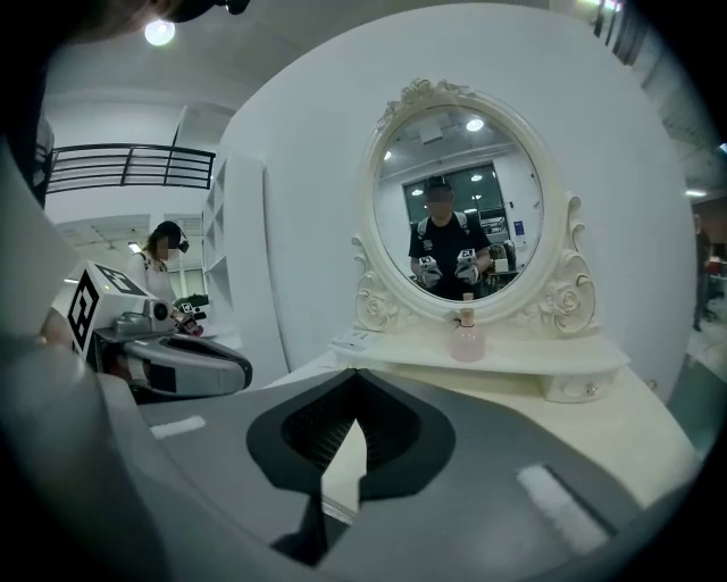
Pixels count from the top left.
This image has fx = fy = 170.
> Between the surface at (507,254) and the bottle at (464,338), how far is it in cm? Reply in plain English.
The vector from the bottle at (464,338) to the surface at (507,254) has a length of 23.5cm.
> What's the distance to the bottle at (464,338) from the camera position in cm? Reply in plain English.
The bottle at (464,338) has a depth from the camera of 32.3cm.
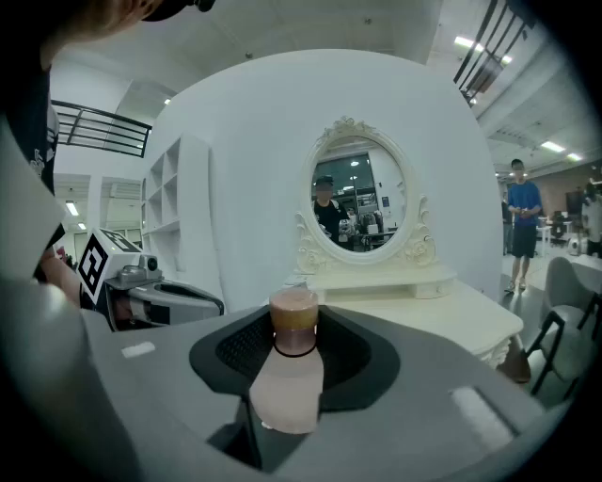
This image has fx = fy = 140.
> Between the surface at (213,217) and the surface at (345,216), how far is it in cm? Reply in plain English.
The vector from the surface at (345,216) to the surface at (213,217) has a length of 90.6cm.
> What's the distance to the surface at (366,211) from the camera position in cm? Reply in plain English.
The surface at (366,211) has a depth from the camera of 62.8cm.
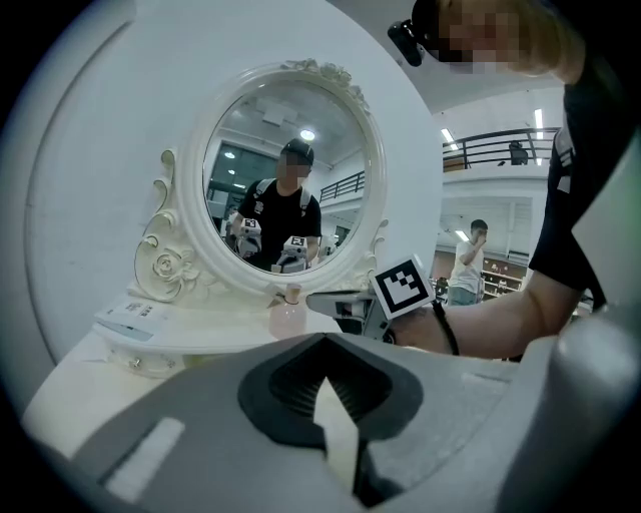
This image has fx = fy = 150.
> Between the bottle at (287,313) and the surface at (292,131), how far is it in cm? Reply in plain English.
The vector from the surface at (292,131) to the bottle at (287,313) has a length of 44.3cm.
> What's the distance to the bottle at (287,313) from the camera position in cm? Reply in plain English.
The bottle at (287,313) has a depth from the camera of 28.2cm.
